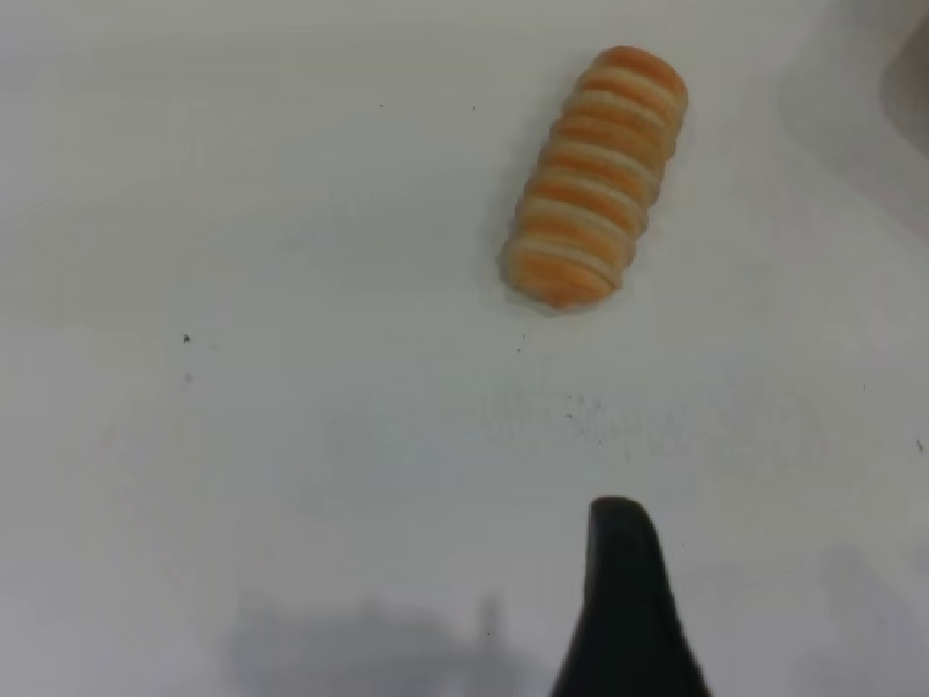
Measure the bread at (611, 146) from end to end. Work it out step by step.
Real span ≈ 14.7 cm
Edge pixels: (546, 302), (650, 54)
Span in the image = √((650 - 546)² + (302 - 54)²) = 269 px
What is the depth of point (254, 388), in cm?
44.2
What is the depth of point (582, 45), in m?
0.517
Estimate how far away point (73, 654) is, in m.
0.402
